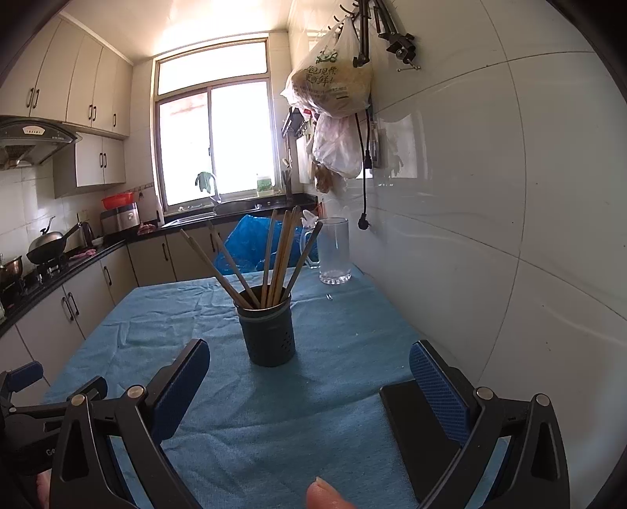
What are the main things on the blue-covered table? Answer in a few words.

Dark cup of wooden sticks, clear glass mug, blue plastic bag, flat black object

Is the holder near <269, 333> nearer the camera than the spot at pixel <222, 459> is?

no

Give the 3D distance separating the spot at pixel <181, 93> and the spot at pixel <185, 119>.

about 302 millimeters

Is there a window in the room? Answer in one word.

Yes

distance from camera to the spot at pixel <473, 129>?

about 272 millimeters

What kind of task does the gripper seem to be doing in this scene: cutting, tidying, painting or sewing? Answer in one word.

Tidying

